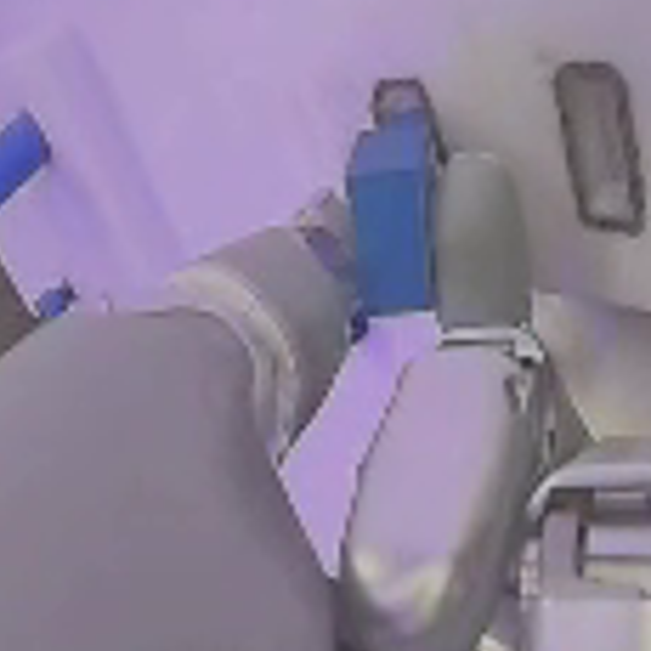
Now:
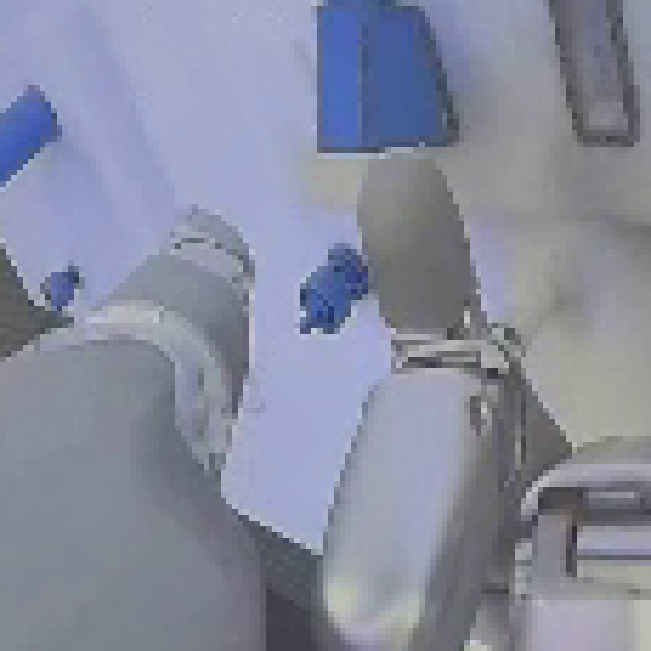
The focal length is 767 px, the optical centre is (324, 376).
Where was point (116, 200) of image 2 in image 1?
[111, 229]
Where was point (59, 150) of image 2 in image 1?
[53, 176]
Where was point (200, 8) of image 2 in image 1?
[194, 50]
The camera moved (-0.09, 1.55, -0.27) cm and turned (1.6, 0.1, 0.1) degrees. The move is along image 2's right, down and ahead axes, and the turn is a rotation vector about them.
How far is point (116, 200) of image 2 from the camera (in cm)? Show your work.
Same point in image 1: (111, 229)
Lens distortion: too large to triangulate
Estimated depth ~ 24.2 cm
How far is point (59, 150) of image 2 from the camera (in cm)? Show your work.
Same point in image 1: (53, 176)
Lens distortion: too large to triangulate
Estimated depth ~ 24.8 cm
